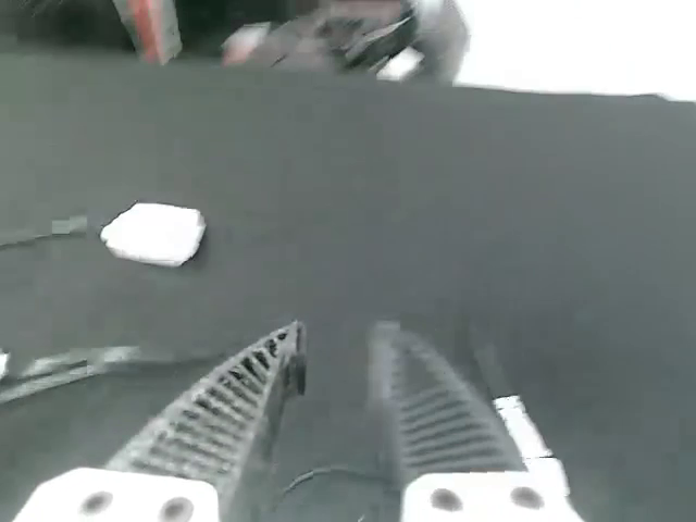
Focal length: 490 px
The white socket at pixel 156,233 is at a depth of 33.4 cm.
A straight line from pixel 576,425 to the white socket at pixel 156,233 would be 30.7 cm long.
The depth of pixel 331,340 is 32.5 cm.
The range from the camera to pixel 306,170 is 39.0 cm.
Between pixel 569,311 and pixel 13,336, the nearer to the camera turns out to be pixel 13,336.
